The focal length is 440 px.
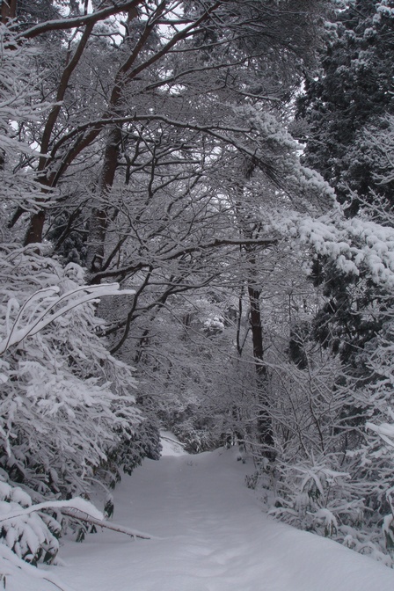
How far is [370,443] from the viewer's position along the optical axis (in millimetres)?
4688

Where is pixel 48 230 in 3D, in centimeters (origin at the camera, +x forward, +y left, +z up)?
(805, 270, 118)

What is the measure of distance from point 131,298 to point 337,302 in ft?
13.0

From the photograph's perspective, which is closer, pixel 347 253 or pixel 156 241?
pixel 347 253

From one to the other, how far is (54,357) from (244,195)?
15.1 ft

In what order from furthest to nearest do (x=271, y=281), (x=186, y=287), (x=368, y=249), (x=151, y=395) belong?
(x=151, y=395) > (x=271, y=281) > (x=186, y=287) > (x=368, y=249)

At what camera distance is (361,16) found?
9.80 meters

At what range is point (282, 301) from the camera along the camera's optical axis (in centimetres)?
1107

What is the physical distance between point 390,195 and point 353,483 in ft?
18.3

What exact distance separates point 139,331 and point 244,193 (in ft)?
11.2

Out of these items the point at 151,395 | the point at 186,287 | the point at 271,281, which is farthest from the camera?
the point at 151,395

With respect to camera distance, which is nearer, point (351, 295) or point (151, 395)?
point (351, 295)

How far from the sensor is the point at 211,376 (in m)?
10.4

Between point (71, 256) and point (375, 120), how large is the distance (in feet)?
21.9

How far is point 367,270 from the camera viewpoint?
541cm

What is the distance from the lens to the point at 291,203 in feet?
20.9

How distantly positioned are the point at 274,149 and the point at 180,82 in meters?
1.85

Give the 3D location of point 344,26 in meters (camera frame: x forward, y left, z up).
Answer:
(9.96, -3.32, 6.06)

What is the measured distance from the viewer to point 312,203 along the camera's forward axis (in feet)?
19.6

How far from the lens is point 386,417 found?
5305 millimetres

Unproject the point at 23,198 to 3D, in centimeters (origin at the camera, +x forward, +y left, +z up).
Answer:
(420, 165, 92)

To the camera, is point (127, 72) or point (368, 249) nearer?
point (368, 249)

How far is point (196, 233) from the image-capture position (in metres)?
6.75
